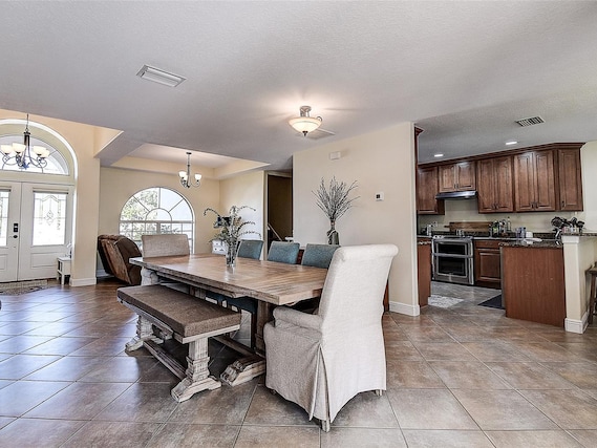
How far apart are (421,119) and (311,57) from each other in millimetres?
1929

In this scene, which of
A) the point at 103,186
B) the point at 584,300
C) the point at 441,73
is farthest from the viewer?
the point at 103,186

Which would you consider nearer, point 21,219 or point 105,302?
point 105,302

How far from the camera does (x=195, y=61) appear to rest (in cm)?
238

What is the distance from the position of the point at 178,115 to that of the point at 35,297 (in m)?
3.60

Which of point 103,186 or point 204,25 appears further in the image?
point 103,186

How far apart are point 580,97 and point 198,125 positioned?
14.1 feet

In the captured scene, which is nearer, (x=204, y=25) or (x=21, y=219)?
(x=204, y=25)

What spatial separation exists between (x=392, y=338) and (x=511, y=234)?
4.00 metres

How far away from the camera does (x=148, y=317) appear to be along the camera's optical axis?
2.23 m

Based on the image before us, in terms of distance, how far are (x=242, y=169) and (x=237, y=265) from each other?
476 centimetres

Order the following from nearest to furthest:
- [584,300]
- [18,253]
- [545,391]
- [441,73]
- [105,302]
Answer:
[545,391] < [441,73] < [584,300] < [105,302] < [18,253]

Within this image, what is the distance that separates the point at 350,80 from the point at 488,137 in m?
3.10

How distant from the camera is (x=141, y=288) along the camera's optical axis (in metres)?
2.73

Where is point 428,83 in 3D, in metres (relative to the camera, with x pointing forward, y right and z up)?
(2.71, 1.18, 1.27)

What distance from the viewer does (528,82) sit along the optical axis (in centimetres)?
267

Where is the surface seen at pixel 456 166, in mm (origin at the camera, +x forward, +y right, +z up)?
(6039, 3200, 1167)

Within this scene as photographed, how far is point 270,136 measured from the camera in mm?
4400

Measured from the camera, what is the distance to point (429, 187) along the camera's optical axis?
6477 millimetres

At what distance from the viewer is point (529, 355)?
2508 millimetres

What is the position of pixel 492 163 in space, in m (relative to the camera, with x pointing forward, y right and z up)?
(5.57, 3.62, 1.14)

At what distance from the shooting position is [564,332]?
304cm

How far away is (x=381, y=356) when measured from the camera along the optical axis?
191 cm
